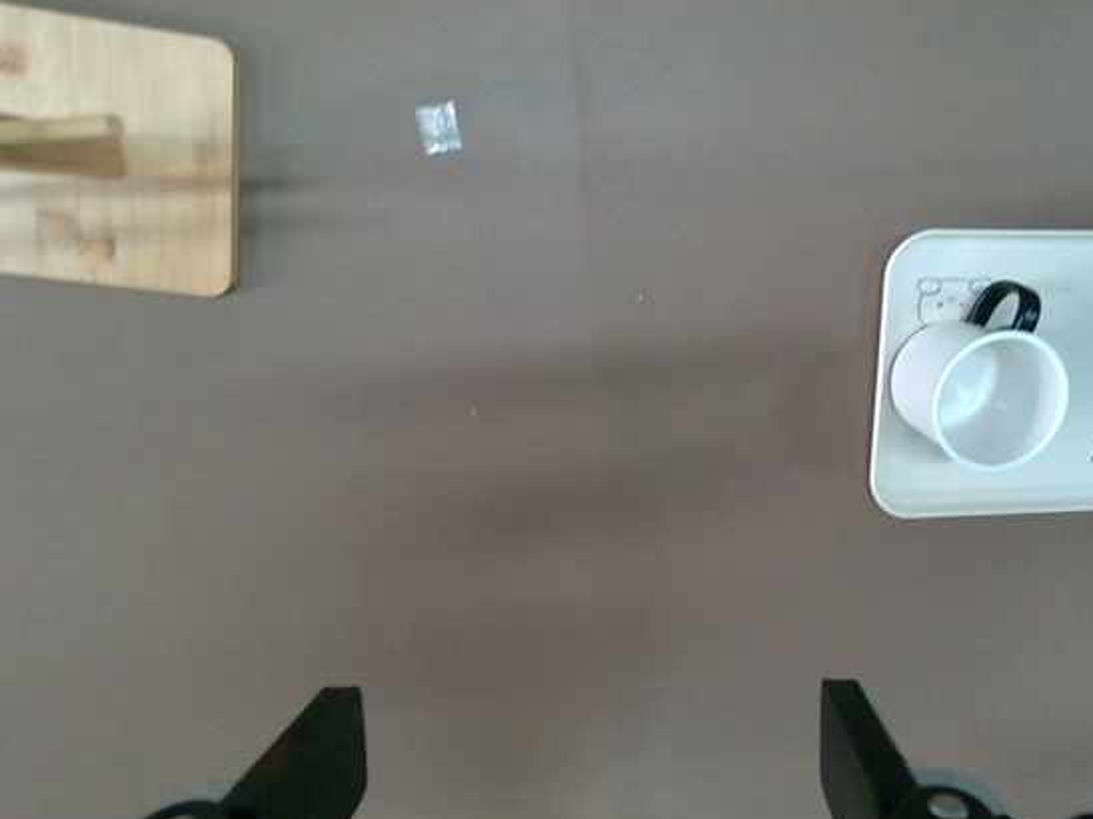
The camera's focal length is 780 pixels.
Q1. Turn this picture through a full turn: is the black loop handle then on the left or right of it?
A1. Right.

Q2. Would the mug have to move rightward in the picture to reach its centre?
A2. No.

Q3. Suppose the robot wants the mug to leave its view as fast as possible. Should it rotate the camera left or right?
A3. Left.

